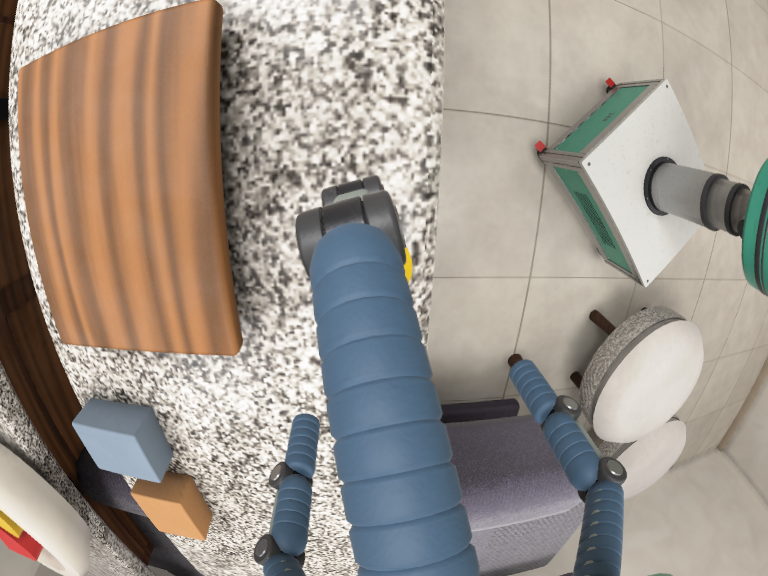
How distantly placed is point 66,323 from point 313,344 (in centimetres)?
23.8

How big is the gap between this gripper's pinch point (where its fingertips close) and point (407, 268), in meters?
0.103

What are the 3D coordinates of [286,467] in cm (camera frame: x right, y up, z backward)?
(-4.7, -8.6, -15.2)

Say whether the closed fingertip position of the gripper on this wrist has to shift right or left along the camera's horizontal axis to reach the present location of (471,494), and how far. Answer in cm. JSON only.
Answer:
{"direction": "right", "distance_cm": 22.5}

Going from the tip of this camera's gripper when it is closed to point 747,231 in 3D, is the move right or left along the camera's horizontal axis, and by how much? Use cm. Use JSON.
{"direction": "right", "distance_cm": 76.1}

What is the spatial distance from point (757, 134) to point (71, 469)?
3.443 m

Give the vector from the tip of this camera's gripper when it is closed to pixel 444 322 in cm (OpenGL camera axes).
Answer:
(22.9, -10.6, -120.2)

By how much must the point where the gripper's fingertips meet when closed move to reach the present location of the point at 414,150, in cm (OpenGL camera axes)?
(1.4, 12.8, -7.1)

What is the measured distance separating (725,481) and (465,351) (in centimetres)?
326.4

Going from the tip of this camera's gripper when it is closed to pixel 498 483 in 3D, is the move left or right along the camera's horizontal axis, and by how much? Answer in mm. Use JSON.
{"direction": "right", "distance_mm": 307}

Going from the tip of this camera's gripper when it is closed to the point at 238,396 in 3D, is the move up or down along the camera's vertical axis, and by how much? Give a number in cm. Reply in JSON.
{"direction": "down", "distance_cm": 7.8}

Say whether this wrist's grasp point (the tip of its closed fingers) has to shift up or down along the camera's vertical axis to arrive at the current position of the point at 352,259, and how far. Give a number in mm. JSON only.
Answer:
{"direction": "up", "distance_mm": 33}

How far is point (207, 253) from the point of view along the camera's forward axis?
0.220m

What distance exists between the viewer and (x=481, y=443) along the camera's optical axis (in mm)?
981

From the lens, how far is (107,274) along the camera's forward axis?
219mm

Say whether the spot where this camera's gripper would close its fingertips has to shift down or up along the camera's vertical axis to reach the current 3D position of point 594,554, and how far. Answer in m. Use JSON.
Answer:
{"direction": "down", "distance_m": 0.053}

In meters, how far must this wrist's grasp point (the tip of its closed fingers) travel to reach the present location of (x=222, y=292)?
0.137

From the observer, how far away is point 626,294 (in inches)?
54.93

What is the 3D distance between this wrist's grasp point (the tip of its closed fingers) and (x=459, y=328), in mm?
1259

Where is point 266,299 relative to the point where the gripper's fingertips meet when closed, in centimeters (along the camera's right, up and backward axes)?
(-10.4, 1.9, -10.8)
